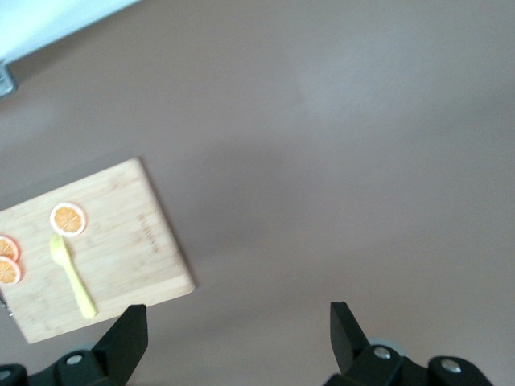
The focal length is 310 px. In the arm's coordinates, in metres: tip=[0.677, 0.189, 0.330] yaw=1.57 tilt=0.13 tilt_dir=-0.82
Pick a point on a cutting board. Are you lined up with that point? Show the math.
Cutting board: pixel (96, 250)
Spot straight below the gripper: (270, 189)
Offset right in the picture ≈ -0.286 m
Offset up in the picture ≈ -0.100 m
Picture right, in the arm's axes = (cos(yaw), sin(yaw)) = (cos(1.57), sin(1.57)) = (0.001, 1.000)
Picture up, in the arm's axes = (-sin(yaw), cos(yaw)) = (-1.000, 0.001)
Move = offset right · picture right + offset up · picture up = -0.286 · (0.001, 1.000) + (-0.100) · (-1.000, 0.001) = (0.100, -0.286) m
New position = tip + move = (0.677, 0.189) + (0.100, -0.286) = (0.777, -0.097) m
Distance to move = √(0.100² + (-0.286)²) = 0.303 m
Lined up (within 0.02 m)? 0.303 ≥ 0.02, so no
